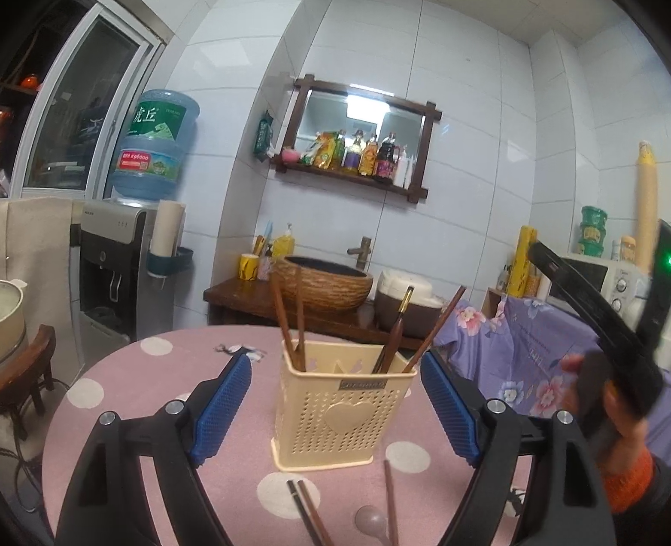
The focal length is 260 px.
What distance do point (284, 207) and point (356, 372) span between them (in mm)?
1083

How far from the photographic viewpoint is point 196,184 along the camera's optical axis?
855 mm

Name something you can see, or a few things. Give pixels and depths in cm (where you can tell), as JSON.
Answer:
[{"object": "cream holder", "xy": [341, 408], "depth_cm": 24.4}, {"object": "spoon", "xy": [372, 523]}, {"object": "pink dotted table", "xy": [133, 395], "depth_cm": 27.5}]

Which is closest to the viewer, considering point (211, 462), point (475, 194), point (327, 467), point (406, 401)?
point (211, 462)

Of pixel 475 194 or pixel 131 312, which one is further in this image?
pixel 475 194

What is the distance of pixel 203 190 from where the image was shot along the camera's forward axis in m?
0.859

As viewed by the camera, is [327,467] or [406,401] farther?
[406,401]

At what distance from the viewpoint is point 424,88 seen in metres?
1.147

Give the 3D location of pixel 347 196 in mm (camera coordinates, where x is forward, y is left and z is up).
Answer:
(1253, -59, 373)

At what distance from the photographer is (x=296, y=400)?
0.228 meters

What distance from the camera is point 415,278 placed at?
0.915 m

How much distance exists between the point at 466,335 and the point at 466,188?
821mm

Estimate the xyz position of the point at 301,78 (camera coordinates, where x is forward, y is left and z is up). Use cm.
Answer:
(112.6, 18.3, 104.3)

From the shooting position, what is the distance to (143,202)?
675 mm

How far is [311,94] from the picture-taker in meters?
1.174

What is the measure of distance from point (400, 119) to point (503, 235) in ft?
2.785

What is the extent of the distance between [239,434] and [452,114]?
1.611 m

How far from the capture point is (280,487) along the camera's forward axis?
22.2cm
